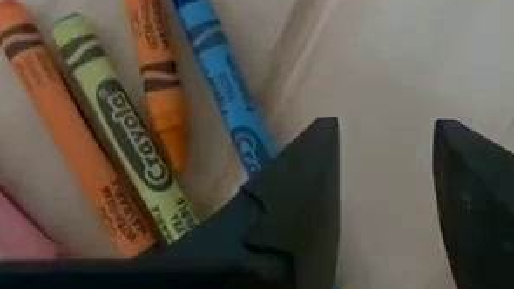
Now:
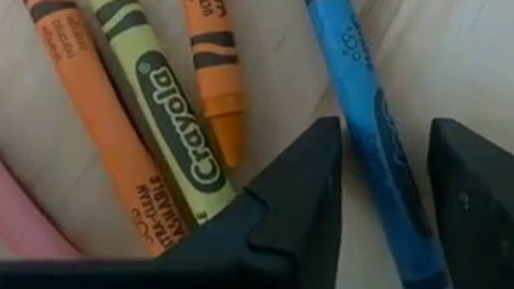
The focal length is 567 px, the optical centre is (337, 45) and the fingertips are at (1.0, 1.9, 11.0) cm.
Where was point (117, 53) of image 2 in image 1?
[80, 81]
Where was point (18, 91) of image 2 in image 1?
out of view
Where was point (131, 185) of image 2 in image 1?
[96, 188]
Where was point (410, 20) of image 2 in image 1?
[319, 43]
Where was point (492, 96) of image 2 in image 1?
[386, 100]
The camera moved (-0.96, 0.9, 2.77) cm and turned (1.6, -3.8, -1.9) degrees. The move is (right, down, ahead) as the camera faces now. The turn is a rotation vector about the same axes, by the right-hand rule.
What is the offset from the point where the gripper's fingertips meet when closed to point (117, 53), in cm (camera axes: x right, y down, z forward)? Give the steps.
Match in image 1: (80, 81)
Lens distortion: small
Without the rotation = (80, 81) rotated by (-1.6, 3.8, 1.9) degrees = (122, 88)
Parallax in y = 88 − 53 = 35 px
Pixels from centre = 88 − 45 = 43 px
Depth = (focal length × move down − pixels from centre × move ahead) / parallax = (567 × 0.9 − 43 × 2.77) / 35 = (510.3 − 119.11) / 35 = 391.19 / 35 = 11.2 cm
Right of the camera = (x − centre x) × depth / focal length = (117 − 337) × 11.2 / 567 = -4.3 cm
Down from the camera = (y − centre y) × depth / focal length = (53 − 45) × 11.2 / 567 = 0.2 cm
Offset = (right, down, depth) − fingertips = (-4.3, 0.2, 11.2) − (1.0, 1.9, 11.0) = (-5.3, -1.7, 0.2) cm
Between the fingers? no
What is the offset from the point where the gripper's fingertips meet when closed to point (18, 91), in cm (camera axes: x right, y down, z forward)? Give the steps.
Match in image 1: out of view, so can't triangulate
Estimated depth ≈ 11.3 cm
Right of the camera = (x − centre x) × depth / focal length = (18 − 337) × 11.3 / 567 = -6.4 cm
Down from the camera = (y − centre y) × depth / focal length = (91 − 45) × 11.3 / 567 = 0.9 cm
Offset = (right, down, depth) − fingertips = (-6.4, 0.9, 11.3) − (1.0, 1.9, 11.0) = (-7.4, -1.0, 0.3) cm
Between the fingers? no
